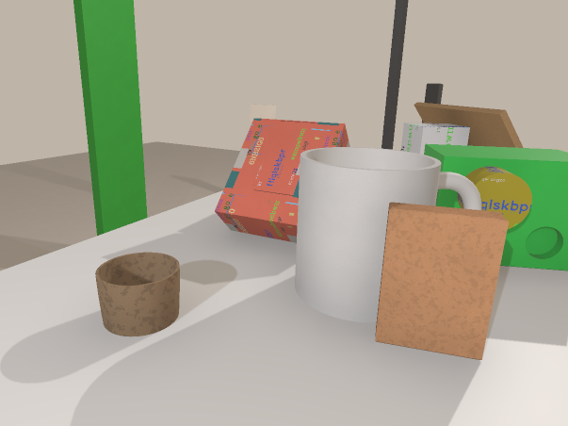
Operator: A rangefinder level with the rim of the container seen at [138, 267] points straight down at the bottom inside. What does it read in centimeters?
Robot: 2.1 centimeters
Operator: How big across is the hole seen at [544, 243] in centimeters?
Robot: 2.4 centimeters
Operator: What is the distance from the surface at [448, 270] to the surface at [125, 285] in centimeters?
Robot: 16.7 centimeters
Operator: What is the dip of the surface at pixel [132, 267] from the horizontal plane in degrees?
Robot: 88 deg
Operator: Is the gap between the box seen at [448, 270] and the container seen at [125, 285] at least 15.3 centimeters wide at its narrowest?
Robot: no
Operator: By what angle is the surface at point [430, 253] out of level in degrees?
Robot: 90 deg
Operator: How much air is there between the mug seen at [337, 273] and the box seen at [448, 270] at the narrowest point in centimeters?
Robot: 0.5 centimeters
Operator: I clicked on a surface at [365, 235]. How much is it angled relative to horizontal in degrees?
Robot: 90 deg
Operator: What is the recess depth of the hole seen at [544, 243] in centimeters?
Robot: 0.8 centimeters
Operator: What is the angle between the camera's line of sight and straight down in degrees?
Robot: 73 deg
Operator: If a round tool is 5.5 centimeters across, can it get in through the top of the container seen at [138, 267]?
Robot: no
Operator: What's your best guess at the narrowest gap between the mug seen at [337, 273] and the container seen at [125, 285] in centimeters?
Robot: 6.8 centimeters
